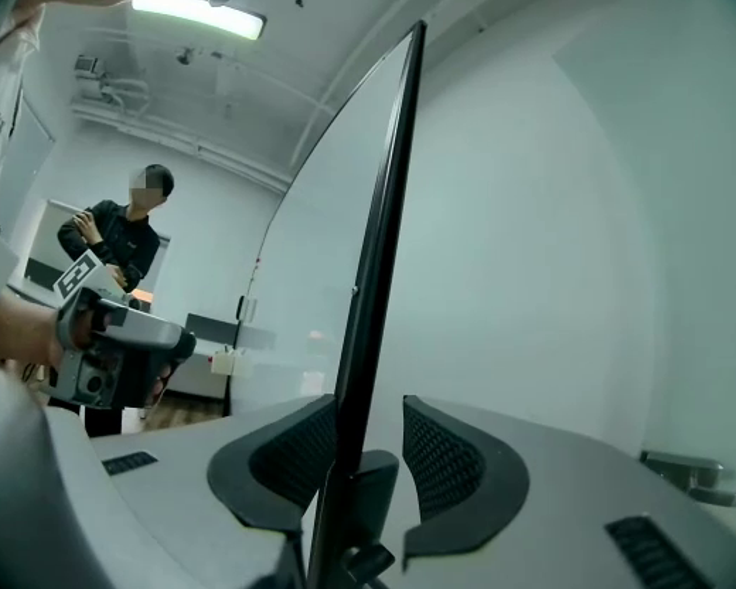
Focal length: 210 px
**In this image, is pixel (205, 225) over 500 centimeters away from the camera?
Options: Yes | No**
No

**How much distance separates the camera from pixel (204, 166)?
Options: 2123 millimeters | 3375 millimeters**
2123 millimeters

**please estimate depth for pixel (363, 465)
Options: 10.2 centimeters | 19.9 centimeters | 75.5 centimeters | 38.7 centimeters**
10.2 centimeters

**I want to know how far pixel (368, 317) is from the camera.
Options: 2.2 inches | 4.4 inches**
4.4 inches

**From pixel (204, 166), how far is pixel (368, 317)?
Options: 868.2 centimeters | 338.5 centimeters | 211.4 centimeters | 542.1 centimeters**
338.5 centimeters

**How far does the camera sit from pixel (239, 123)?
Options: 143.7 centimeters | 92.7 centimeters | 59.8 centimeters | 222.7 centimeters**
222.7 centimeters

